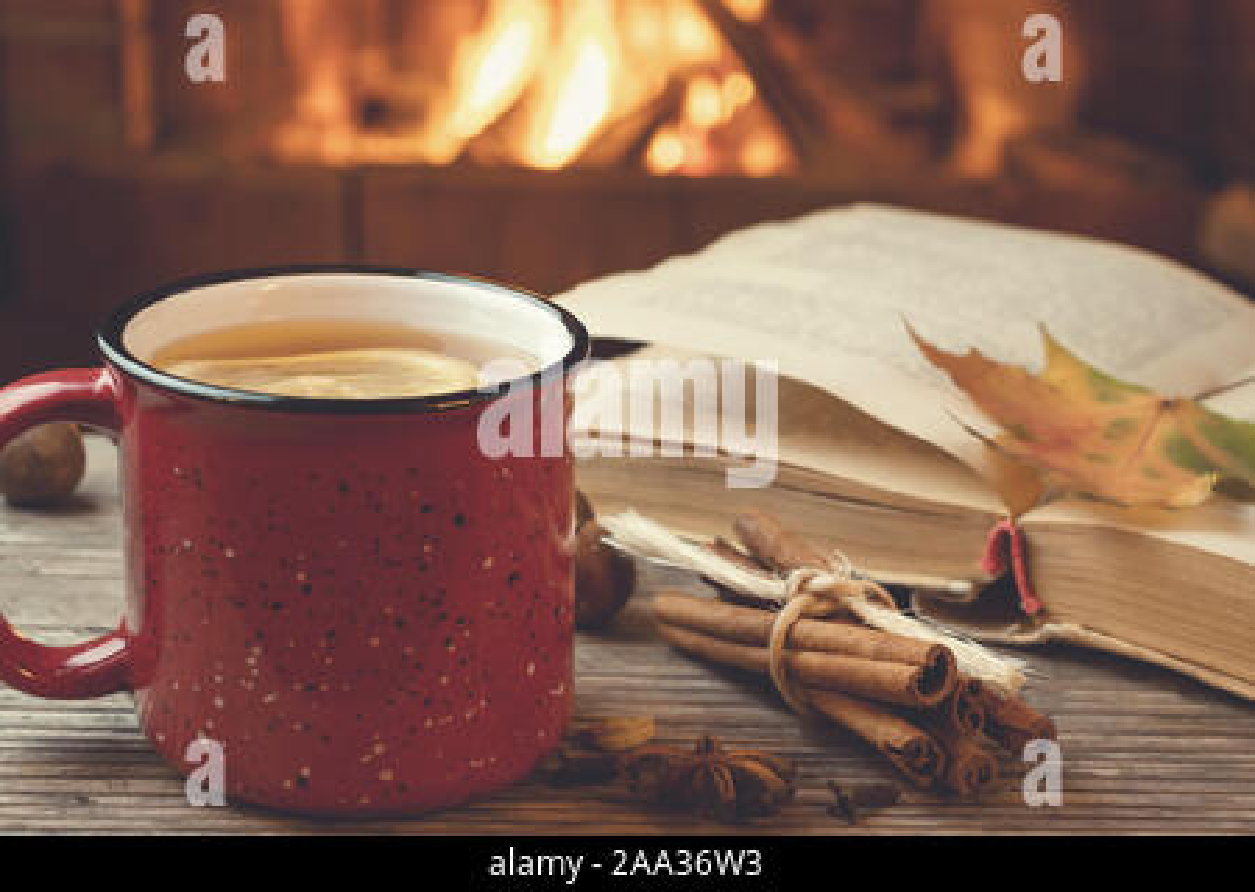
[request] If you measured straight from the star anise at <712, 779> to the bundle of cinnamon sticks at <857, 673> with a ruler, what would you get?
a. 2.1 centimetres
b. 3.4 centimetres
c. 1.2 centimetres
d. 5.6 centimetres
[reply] b. 3.4 centimetres
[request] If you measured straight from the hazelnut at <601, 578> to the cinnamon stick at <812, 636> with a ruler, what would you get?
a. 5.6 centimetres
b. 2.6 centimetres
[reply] a. 5.6 centimetres
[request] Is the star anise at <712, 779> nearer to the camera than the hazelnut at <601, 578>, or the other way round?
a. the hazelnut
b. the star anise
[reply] b. the star anise
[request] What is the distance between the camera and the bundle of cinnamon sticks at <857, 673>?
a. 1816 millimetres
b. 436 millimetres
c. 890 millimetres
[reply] b. 436 millimetres
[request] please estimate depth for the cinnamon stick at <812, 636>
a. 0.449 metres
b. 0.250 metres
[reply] a. 0.449 metres
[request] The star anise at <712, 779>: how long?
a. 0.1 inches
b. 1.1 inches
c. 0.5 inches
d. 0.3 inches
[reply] b. 1.1 inches
